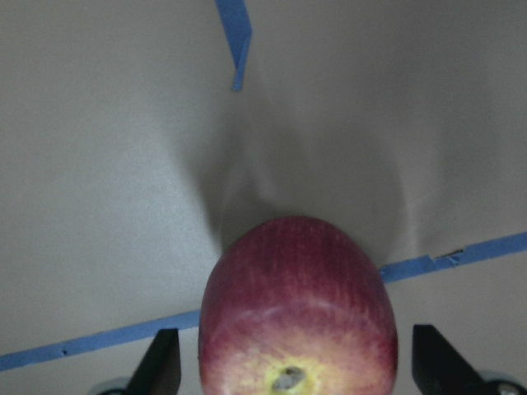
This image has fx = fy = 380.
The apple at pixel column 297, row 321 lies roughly 42 mm from the fingertips.
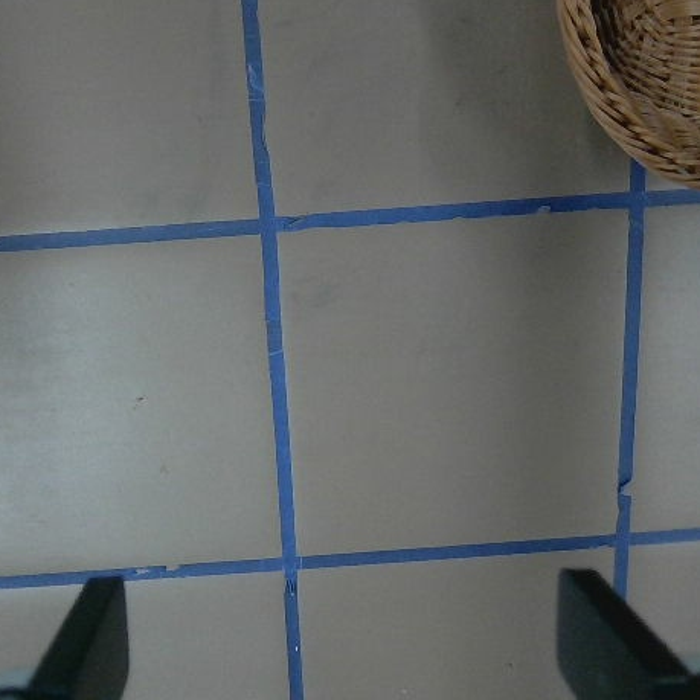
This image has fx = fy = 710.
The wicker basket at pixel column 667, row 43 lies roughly 409 mm from the fingertips.
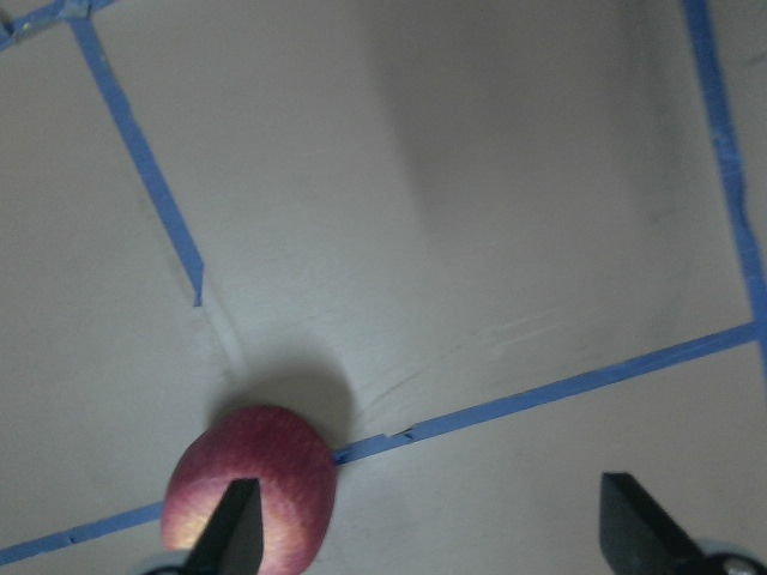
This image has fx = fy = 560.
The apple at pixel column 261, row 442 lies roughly 106 mm from the fingertips.
